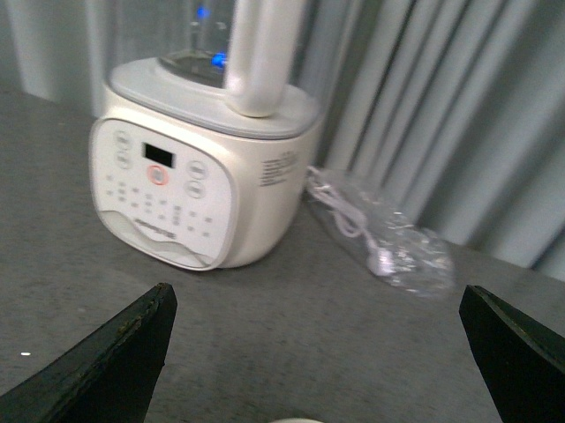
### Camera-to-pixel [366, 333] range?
369 millimetres

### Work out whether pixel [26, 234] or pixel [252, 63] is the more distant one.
pixel [26, 234]

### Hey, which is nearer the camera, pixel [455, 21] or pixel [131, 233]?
pixel [131, 233]

